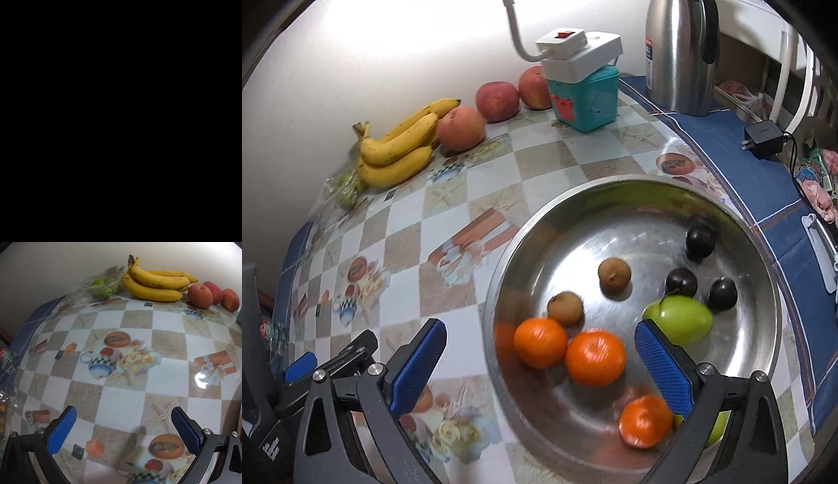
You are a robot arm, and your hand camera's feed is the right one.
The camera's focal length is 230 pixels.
### How much more remote from the camera is the spot at pixel (453, 218) than the spot at pixel (699, 308)?
[A] 5.6 centimetres
[B] 12.3 centimetres
[C] 2.6 centimetres
B

### Could you estimate how far the spot at pixel (366, 238) is from the camera?
[A] 10.1 centimetres
[B] 45.3 centimetres
[C] 16.7 centimetres
[D] 27.5 centimetres
D

### Can you tell if the spot at pixel (392, 279) is closer to the camera than the spot at pixel (534, 295)?
[A] Yes
[B] No
B

### What's the range from the camera to the teal box located at (586, 98)?
[A] 22.0 centimetres
[B] 40.7 centimetres
A

### Q: distance between the teal box located at (586, 98) and the spot at pixel (678, 377)?
[A] 14.1 centimetres
[B] 3.6 centimetres
[C] 7.2 centimetres
[D] 27.9 centimetres
D

### what is distance of the spot at pixel (560, 212) to the camera
[A] 13.0 centimetres
[B] 18.3 centimetres
[C] 9.2 centimetres
[D] 25.9 centimetres
B

### distance from the spot at pixel (534, 295) to the spot at pixel (560, 212)?
[A] 4.5 centimetres
[B] 7.1 centimetres
B

### depth from camera for the spot at pixel (678, 377)
[A] 6.3 centimetres
[B] 3.7 centimetres
A

